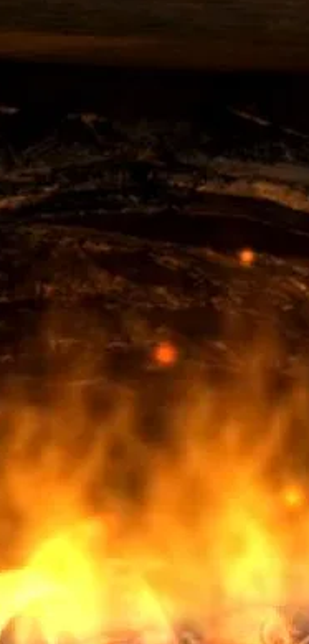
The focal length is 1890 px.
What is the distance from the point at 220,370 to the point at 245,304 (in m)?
0.16

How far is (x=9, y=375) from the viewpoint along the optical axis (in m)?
3.47

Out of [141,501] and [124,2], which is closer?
[124,2]

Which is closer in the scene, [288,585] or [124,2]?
[124,2]

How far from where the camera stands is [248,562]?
3584mm

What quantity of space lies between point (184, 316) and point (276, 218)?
0.68m

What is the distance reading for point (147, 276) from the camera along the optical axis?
11.1 ft

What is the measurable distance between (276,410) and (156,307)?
0.31 meters

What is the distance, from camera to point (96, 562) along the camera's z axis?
351 centimetres

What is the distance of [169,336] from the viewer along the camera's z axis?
3482 millimetres

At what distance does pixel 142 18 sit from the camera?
87.2 inches

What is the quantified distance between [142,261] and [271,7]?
1.14 meters

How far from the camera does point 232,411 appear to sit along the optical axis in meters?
3.54

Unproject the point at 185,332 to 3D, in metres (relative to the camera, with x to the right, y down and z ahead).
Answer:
(0.06, 0.02, 3.49)

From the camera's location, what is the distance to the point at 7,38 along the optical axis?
2.27m

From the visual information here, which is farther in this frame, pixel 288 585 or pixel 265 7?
pixel 288 585

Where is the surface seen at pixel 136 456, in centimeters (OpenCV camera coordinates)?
(-3, 25, 355)

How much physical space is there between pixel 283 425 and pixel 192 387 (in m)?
0.19

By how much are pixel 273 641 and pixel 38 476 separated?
53 cm

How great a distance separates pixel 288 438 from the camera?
11.6 ft

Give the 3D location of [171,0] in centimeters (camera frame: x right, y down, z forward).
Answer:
(2, -38, 221)
